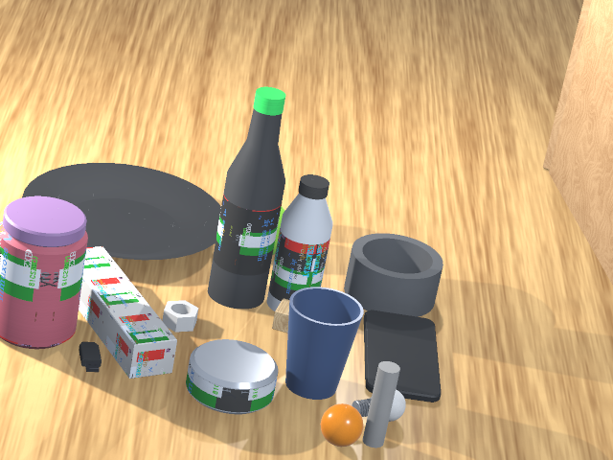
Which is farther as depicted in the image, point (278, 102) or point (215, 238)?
point (215, 238)

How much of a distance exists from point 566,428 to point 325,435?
261mm

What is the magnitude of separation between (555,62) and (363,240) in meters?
0.793

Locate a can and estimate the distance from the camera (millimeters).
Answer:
[232, 377], 1834 millimeters

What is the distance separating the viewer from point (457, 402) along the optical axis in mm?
1930

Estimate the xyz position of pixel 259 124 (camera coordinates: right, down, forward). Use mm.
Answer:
(-47, -105, 1942)

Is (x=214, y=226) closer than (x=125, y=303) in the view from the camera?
No

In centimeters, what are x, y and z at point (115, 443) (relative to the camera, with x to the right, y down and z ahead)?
(-17.2, 19.2, 176.8)

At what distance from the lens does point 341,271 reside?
2129 mm

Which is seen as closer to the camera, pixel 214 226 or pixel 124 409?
pixel 124 409

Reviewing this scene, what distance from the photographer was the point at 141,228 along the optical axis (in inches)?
83.90

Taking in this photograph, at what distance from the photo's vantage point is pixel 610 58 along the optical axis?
2.269 meters

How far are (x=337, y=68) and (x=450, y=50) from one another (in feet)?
0.689

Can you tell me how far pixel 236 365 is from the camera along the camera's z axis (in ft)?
6.081

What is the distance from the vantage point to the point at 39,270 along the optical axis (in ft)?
6.033

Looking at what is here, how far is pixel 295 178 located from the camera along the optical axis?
231.5 cm

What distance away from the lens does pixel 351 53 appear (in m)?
2.694

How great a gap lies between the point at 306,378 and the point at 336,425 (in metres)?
0.089
